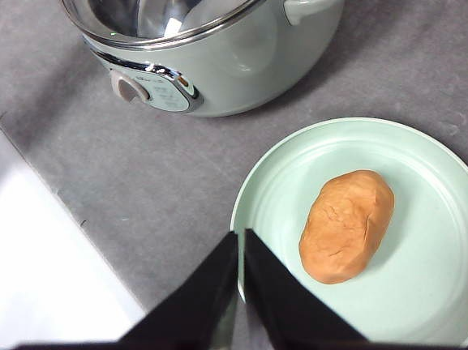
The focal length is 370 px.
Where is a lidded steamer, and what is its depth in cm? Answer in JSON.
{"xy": [217, 67], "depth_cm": 28.7}
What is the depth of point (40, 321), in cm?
37.3
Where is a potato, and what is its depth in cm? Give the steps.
Position in the image: (346, 225)
Edge pixels: (318, 280), (373, 171)
Apparent size = sqrt((373 - 318)^2 + (280 - 171)^2) = 122 px
True size: about 9.1 cm
Distance = focal length * true size / apparent size = 370 * 9.1 / 122 = 27.6 cm
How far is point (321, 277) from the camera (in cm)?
26.8
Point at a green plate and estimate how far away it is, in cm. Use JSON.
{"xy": [444, 286], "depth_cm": 27.2}
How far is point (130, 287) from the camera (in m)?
0.356
